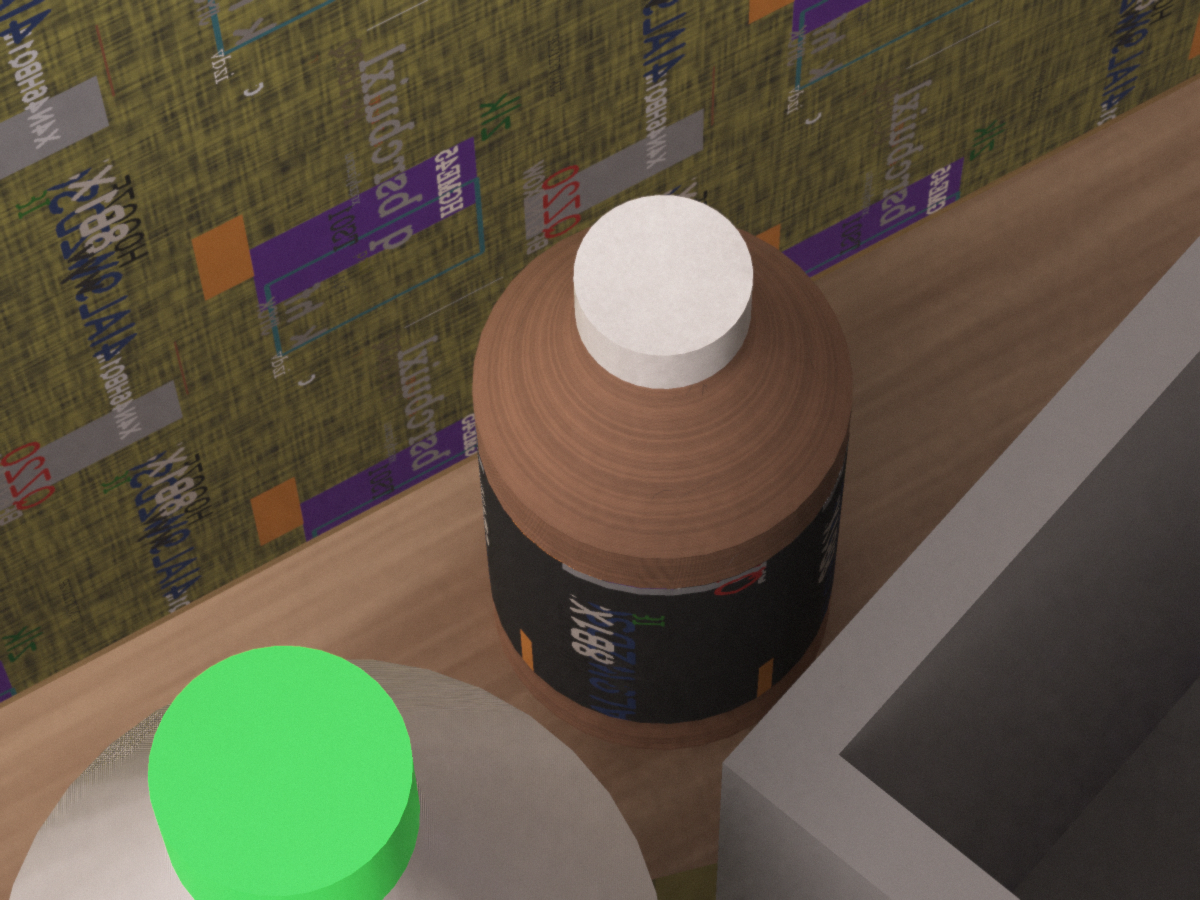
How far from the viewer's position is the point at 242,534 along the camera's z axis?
1.20m

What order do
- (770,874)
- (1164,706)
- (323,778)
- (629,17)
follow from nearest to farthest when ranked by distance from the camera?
(323,778), (770,874), (1164,706), (629,17)

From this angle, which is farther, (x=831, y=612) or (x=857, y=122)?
(x=857, y=122)

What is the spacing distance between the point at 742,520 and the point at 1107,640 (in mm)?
68

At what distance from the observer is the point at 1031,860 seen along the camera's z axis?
76.3 centimetres

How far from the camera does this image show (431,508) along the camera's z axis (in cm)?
80.8

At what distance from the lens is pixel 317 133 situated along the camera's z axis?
3.339 feet

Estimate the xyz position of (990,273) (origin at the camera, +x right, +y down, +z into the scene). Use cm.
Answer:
(8.0, -3.6, 82.8)

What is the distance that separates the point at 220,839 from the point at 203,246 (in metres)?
0.59

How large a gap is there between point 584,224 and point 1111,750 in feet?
1.38

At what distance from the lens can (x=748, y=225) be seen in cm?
120.6

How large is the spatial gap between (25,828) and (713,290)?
0.648 ft

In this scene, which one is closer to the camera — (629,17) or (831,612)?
(831,612)

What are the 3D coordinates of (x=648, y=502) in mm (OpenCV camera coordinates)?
(8, 9, 693)

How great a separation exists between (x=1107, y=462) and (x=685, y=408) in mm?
124

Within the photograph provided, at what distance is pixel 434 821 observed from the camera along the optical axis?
48.1 centimetres

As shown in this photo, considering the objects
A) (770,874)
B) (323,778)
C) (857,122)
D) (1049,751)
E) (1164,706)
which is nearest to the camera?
(323,778)

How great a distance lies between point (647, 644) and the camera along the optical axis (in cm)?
73.5

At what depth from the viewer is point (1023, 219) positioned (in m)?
0.83

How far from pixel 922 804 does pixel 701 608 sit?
100mm

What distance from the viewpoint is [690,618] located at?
2.377 ft

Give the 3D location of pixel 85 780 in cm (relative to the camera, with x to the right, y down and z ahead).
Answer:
(-6.8, 4.4, 53.2)
